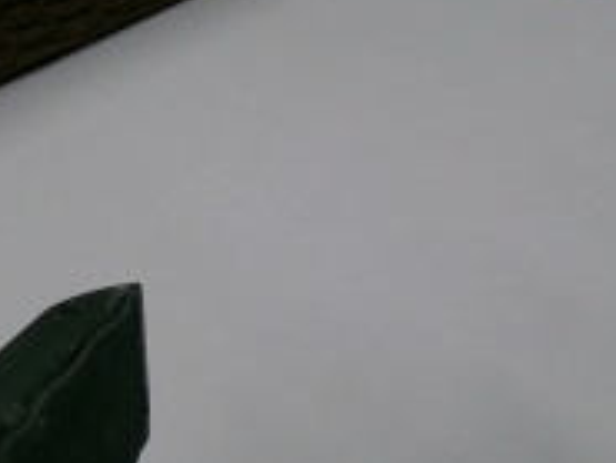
Let me know the depth of the bare tabletop at column 441, row 171. [centimeters] Number only. -> 30.4
I want to know how far the spot at pixel column 431, row 191 is from the camera. [centimeters] Number only. -> 29.4
How distant is the bare tabletop at column 441, row 171 from the spot at pixel column 387, row 58, in centimeters? Number only. -> 10.8
The spot at pixel column 31, row 14 or the spot at pixel column 118, row 331: which one is nearer the camera? -> spot at pixel column 118, row 331
At what distance from the camera does the spot at pixel column 387, row 58 appear, in centimeters? Number only. -> 38.8
Distance between the spot at pixel column 218, row 21 and the spot at pixel column 431, row 191 please
[centimeters] Number only. -> 21.7
how far the spot at pixel column 118, row 331 from the spot at pixel column 334, row 431
[centimeters] Number only. -> 13.5
Straight-line distance, the spot at pixel column 341, row 241 to the spot at pixel column 31, row 14, in centimeters? Number only. -> 24.3
